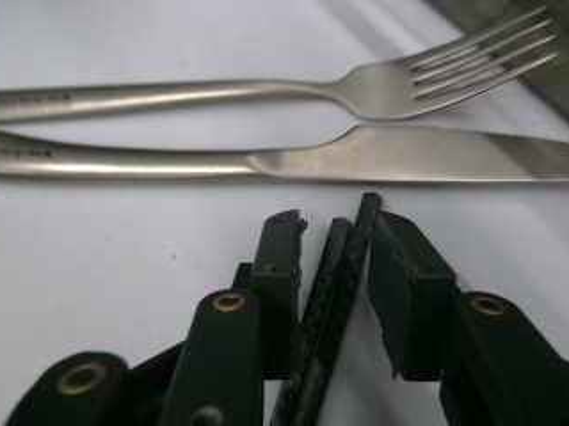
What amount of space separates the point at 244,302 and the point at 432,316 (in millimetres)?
35

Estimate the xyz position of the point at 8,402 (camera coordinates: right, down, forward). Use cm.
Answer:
(-7.8, 5.3, 11.0)

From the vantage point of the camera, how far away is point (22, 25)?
15.7 centimetres

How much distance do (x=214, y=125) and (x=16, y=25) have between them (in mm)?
98

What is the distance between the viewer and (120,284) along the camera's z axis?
119 millimetres

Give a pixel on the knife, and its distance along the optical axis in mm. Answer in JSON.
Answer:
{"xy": [319, 160], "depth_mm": 123}

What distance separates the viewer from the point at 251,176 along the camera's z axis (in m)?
0.12

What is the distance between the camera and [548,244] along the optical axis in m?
0.11

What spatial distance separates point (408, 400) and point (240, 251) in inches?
2.47

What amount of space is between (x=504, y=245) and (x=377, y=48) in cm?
8.1

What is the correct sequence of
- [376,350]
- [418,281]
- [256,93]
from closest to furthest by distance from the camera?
[418,281] → [376,350] → [256,93]

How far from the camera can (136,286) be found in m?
0.12

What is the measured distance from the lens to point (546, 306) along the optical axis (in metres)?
0.11

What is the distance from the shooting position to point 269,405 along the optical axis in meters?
0.09

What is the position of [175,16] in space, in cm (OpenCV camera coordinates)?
(-4.3, -7.8, 15.3)

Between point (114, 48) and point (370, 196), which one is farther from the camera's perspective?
point (114, 48)

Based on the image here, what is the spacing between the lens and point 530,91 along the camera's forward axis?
12.9 cm

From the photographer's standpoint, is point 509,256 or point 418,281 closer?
point 418,281
